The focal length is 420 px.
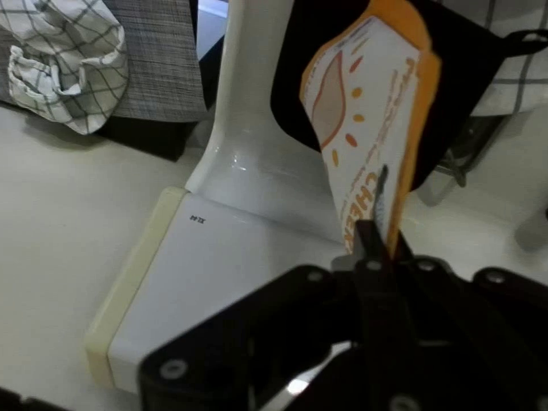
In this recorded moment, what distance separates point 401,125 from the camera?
14.5 centimetres

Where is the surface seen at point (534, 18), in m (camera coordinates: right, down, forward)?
(0.195, -0.141, 0.304)

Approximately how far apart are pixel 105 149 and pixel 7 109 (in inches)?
7.60

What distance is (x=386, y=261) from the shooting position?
0.429 ft

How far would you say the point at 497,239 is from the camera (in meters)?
0.477

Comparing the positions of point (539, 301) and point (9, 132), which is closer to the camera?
point (539, 301)

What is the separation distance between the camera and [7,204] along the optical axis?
66.0cm

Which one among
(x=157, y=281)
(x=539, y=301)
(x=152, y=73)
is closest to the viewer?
(x=539, y=301)

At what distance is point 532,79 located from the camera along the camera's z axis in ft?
1.104

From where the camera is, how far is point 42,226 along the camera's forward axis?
64.5 centimetres

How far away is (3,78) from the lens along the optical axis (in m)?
0.729

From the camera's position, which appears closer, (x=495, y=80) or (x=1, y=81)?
(x=495, y=80)

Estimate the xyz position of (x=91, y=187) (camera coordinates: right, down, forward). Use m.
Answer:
(-0.294, -0.029, 0.695)

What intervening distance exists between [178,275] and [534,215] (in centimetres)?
38.7

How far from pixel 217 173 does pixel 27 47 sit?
16.85 inches

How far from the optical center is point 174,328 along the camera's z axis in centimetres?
32.4

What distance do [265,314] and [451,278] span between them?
0.183 ft

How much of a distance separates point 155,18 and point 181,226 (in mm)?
384

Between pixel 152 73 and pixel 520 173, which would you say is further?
pixel 152 73

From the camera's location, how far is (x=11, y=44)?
683 millimetres

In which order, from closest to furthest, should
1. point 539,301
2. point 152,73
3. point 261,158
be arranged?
point 539,301, point 261,158, point 152,73

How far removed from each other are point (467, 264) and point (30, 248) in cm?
59.1

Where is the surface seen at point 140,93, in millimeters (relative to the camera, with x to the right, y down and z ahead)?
(-218, -183, 701)
